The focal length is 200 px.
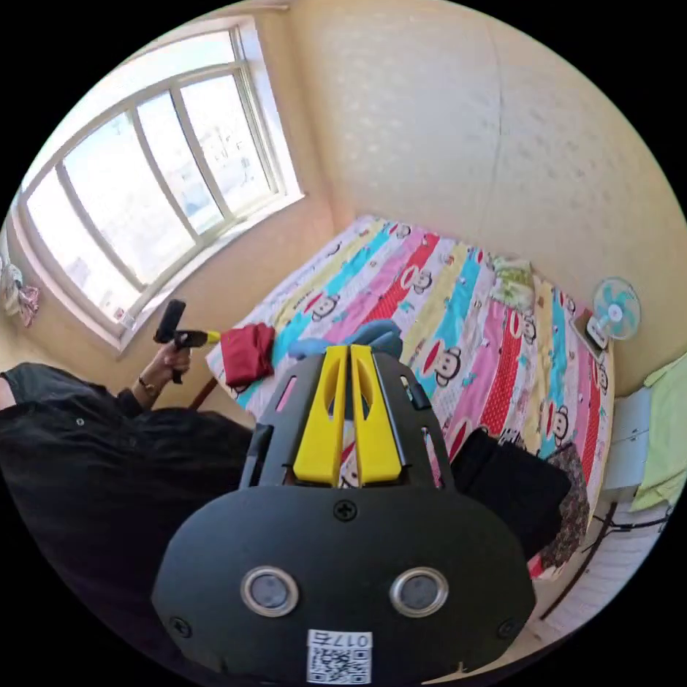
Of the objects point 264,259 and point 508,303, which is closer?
point 508,303

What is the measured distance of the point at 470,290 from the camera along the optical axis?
1.033m

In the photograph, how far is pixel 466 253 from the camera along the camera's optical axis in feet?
3.894

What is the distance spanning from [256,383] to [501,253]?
1.781 meters

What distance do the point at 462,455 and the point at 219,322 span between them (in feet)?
5.500

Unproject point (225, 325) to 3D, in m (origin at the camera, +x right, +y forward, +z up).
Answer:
(-0.905, 1.413, 0.144)

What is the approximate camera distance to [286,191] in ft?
4.762

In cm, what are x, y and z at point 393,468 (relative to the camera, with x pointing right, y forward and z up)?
(1.7, 5.8, -4.1)

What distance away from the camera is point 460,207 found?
1099 mm

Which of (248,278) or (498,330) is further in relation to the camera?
(248,278)

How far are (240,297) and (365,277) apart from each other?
949mm

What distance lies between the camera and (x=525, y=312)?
896 mm

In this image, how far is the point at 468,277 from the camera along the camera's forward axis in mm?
1082

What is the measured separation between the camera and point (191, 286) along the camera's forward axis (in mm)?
1098

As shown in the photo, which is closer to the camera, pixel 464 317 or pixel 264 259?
pixel 464 317

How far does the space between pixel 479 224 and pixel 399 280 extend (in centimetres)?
77.7

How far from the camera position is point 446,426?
70.8cm

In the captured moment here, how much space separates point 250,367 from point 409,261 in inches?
43.52

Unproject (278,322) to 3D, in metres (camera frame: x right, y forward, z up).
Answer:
(-0.363, 1.095, 0.117)

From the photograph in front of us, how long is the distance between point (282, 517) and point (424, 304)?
109.7 centimetres

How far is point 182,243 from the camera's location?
105.9 cm
